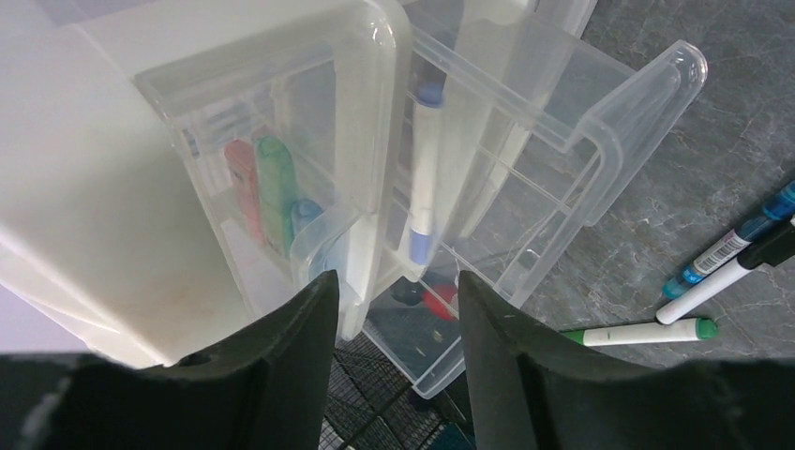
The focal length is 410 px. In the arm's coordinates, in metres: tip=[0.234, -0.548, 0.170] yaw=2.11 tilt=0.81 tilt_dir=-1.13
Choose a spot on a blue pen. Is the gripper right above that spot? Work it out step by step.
Blue pen: pixel (776, 210)
Where the gripper would land: (596, 122)
Offset right in the image ~ 0.088 m
Offset up in the image ~ -0.003 m
Image right, in the arm's axes = (cos(yaw), sin(yaw)) = (cos(2.11), sin(2.11)) = (-0.513, 0.858)
Image up, in the arm's axes = (-sin(yaw), cos(yaw)) = (-0.858, -0.513)
Move = offset right * image right + offset up * image up = 0.088 * (-0.513, 0.858) + (-0.003) * (-0.858, -0.513) = (-0.043, 0.077) m
Goal = tip + move = (0.234, -0.548) + (-0.043, 0.077) = (0.191, -0.471) m
Length of the move = sqrt((-0.043)**2 + 0.077**2) = 0.088 m
Lined up (within 0.02 m)? 0.088 >= 0.02, so no
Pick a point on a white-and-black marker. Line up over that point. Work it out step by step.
White-and-black marker: pixel (771, 250)
Where the gripper would land: (596, 122)
Offset right in the image ~ 0.098 m
Offset up in the image ~ -0.020 m
Image right, in the arm's axes = (cos(yaw), sin(yaw)) = (cos(2.11), sin(2.11)) = (-0.513, 0.858)
Image up, in the arm's axes = (-sin(yaw), cos(yaw)) = (-0.858, -0.513)
Move = offset right * image right + offset up * image up = 0.098 * (-0.513, 0.858) + (-0.020) * (-0.858, -0.513) = (-0.033, 0.094) m
Goal = tip + move = (0.234, -0.548) + (-0.033, 0.094) = (0.201, -0.454) m
Length of the move = sqrt((-0.033)**2 + 0.094**2) = 0.100 m
Lined up already (within 0.02 m)? 0.100 >= 0.02, so no
